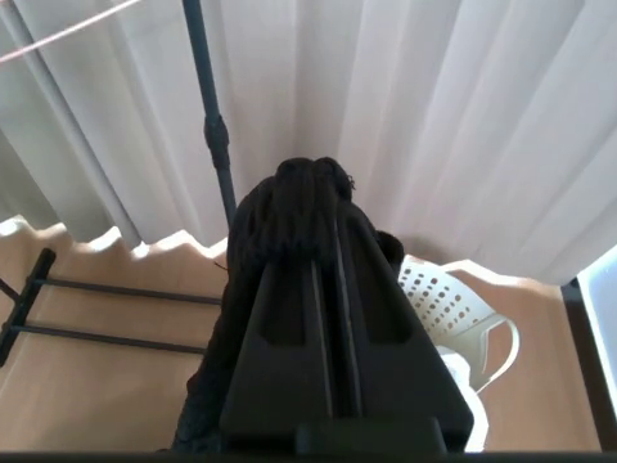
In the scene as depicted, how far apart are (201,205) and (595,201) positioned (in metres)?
1.06

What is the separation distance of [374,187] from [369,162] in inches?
3.67

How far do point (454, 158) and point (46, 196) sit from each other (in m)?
1.15

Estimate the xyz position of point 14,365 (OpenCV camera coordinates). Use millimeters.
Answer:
(-892, 408, 1208)

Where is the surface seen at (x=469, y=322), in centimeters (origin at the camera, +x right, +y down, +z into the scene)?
(40.8, 23.0, 107.3)

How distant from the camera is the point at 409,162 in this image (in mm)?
1030

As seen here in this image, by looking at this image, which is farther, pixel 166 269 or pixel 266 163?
pixel 166 269

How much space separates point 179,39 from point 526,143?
771mm

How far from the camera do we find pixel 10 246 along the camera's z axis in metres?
1.44

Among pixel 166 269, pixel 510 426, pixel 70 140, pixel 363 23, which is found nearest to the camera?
pixel 363 23

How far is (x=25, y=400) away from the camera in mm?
1155

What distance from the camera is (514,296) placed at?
4.664 feet

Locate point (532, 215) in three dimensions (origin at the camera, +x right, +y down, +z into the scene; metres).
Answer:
(0.602, -0.043, 1.145)

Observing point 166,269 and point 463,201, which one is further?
point 166,269

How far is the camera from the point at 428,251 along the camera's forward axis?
4.470 ft

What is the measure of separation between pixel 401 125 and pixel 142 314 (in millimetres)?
975

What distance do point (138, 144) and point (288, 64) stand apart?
47.6cm

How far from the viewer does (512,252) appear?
130.7cm

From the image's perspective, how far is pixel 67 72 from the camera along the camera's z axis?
0.86 metres

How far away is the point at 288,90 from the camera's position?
90.3 cm

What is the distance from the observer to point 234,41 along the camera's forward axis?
0.79 metres

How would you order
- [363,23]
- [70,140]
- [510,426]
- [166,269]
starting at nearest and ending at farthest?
1. [363,23]
2. [70,140]
3. [510,426]
4. [166,269]

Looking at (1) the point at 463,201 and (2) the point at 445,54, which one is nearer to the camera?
(2) the point at 445,54
